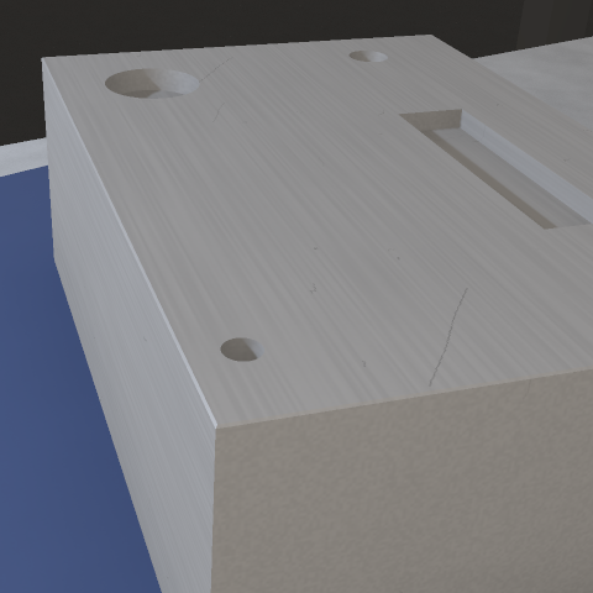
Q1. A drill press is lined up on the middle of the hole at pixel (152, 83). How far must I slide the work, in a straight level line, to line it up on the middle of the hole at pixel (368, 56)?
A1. 0.084 m

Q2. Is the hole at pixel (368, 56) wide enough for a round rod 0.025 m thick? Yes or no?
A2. no

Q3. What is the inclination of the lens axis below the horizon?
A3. 30 degrees

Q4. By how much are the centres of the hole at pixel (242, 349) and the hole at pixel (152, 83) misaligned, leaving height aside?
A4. 0.161 m

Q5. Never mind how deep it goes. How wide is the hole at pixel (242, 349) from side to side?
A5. 0.008 m

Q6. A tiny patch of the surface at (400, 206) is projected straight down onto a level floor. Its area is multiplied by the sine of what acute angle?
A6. 90 degrees

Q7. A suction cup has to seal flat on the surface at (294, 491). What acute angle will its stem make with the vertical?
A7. 90 degrees

